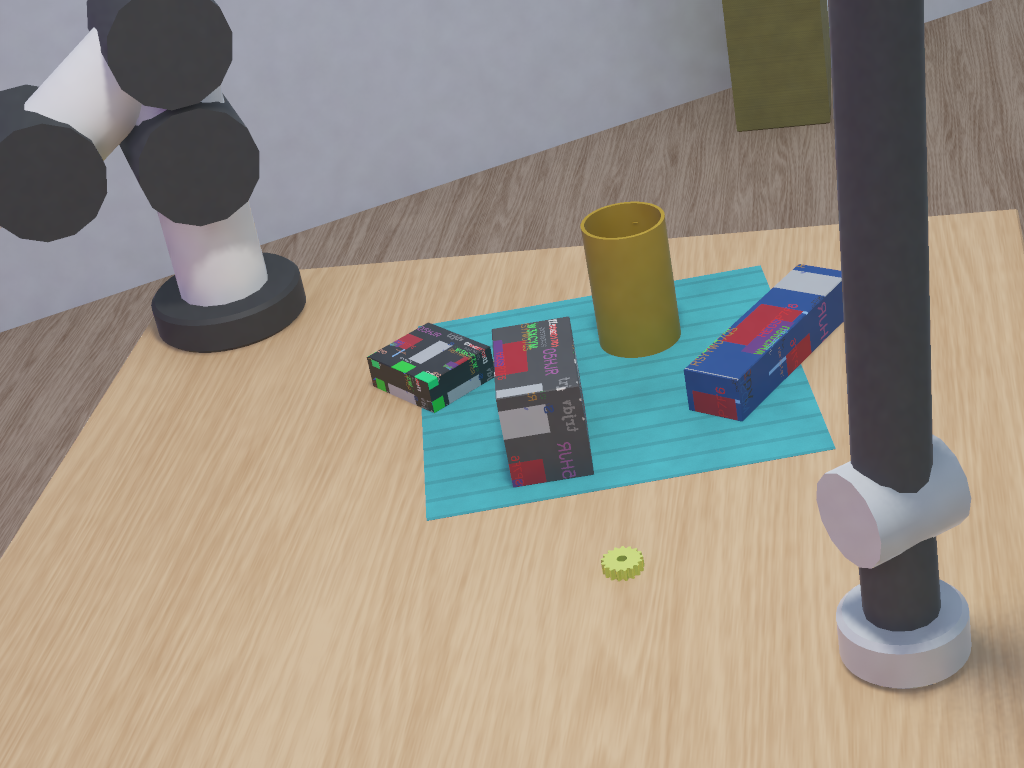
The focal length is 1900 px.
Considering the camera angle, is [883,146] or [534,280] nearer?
[883,146]

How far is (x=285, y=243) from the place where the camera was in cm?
402.2

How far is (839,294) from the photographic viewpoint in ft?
5.232

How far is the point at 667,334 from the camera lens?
1.615 metres

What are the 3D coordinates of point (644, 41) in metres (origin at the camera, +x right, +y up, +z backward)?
(0.294, 0.761, -4.219)

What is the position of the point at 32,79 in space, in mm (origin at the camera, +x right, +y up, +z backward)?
(-933, 593, -3697)

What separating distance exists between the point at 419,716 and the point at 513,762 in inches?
3.34

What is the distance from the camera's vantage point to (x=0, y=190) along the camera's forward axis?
1.652 meters

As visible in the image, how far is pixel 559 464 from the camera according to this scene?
146.3 cm

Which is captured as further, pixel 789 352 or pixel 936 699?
pixel 789 352

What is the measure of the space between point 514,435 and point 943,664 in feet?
1.309

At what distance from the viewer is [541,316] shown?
1.711 m

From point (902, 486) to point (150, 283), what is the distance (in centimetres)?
300.6

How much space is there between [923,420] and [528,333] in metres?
0.462

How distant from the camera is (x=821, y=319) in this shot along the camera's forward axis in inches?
62.07

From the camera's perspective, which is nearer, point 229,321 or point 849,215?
point 849,215

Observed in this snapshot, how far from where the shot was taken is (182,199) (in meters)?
1.685
